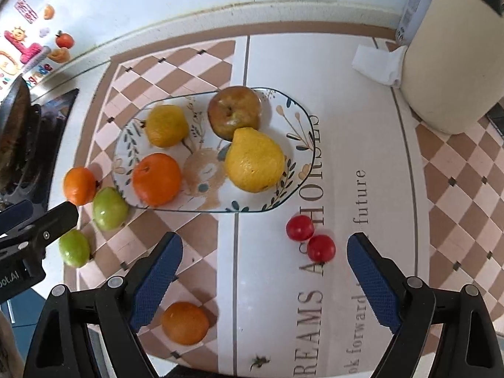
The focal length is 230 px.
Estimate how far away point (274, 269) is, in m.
0.243
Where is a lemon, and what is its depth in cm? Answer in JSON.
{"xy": [254, 162], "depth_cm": 21.4}
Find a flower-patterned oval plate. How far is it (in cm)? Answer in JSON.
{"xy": [207, 187], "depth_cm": 27.1}
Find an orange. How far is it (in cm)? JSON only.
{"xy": [158, 174], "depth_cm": 23.3}
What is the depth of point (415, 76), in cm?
23.8
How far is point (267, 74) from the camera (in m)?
0.320
